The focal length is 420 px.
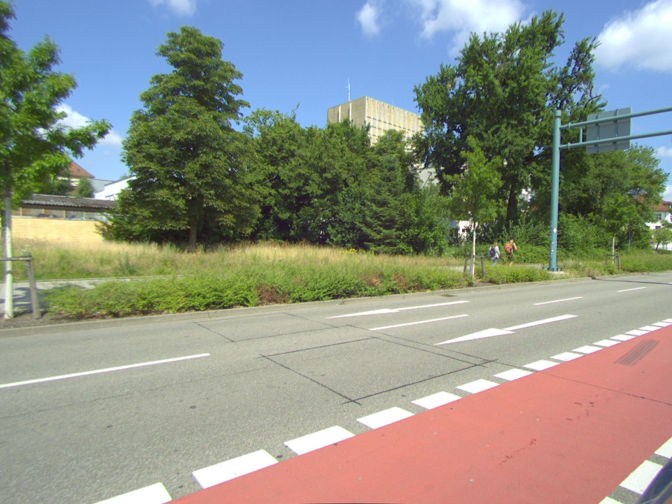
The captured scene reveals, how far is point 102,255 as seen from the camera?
49.8ft

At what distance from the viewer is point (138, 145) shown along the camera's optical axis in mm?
18969

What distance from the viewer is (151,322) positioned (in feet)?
27.0

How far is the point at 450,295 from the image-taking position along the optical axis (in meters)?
12.8

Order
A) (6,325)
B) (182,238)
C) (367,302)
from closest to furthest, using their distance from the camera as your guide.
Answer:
(6,325) → (367,302) → (182,238)

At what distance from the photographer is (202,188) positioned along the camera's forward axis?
19412 millimetres

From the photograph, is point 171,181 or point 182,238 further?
point 182,238

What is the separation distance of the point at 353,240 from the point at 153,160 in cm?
1520

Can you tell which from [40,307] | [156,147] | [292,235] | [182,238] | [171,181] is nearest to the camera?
[40,307]

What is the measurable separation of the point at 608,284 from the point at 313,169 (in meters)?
21.0

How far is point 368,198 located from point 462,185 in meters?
16.3

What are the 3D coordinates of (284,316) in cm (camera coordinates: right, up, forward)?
(-110, -133, 903)

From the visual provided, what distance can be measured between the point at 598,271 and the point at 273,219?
849 inches

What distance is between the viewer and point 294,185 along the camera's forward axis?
27.6 meters

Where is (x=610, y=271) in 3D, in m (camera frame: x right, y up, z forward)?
(14.91, -1.04, 22.06)

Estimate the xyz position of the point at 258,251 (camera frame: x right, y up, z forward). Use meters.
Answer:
(-3.85, 0.01, 21.00)

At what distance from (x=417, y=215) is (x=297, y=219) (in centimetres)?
877

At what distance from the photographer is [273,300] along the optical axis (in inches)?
407

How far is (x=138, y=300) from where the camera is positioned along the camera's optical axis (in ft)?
28.3

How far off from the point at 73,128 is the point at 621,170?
4316cm

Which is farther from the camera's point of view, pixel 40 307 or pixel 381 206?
pixel 381 206

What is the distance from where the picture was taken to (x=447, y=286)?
14193 millimetres

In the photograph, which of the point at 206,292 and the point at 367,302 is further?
the point at 367,302
